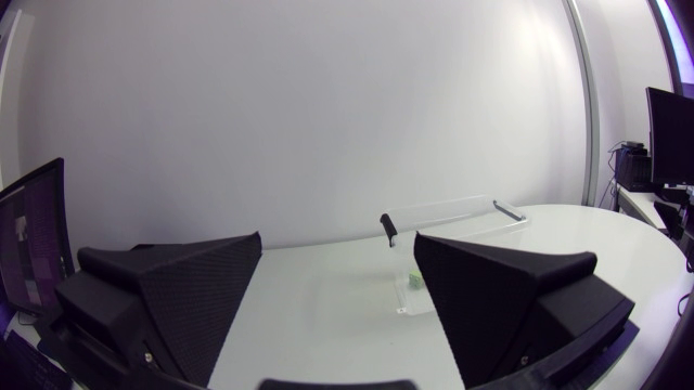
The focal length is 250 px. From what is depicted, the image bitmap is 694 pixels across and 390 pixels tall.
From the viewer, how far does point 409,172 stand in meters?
0.79

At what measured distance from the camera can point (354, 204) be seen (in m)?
0.79

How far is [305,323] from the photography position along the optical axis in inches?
17.02

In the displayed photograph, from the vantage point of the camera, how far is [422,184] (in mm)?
797

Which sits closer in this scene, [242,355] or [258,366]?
[258,366]

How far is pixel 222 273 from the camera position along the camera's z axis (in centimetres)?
7.7

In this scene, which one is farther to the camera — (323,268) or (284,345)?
(323,268)

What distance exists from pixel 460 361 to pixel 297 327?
44.2 cm

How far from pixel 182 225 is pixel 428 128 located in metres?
0.93

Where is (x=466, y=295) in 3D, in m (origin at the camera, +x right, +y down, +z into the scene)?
(0.044, 0.041, 0.068)

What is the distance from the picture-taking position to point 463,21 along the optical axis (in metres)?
0.69

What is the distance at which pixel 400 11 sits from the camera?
0.67m

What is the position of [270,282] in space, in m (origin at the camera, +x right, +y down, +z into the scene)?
(-0.176, 0.281, 0.595)

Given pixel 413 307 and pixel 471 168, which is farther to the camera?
pixel 471 168

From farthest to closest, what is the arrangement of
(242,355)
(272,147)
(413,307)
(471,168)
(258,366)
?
(471,168) → (272,147) → (413,307) → (242,355) → (258,366)

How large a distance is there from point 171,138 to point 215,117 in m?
0.18

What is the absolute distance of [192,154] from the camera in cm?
71.5

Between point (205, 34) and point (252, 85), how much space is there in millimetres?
269

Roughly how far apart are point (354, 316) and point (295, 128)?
0.54m

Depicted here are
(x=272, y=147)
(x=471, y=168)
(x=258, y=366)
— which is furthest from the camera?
(x=471, y=168)

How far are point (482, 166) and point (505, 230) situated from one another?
1.755ft

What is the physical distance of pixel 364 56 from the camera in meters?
0.70

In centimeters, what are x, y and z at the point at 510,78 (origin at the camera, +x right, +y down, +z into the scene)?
(69.3, -39.3, 74.7)
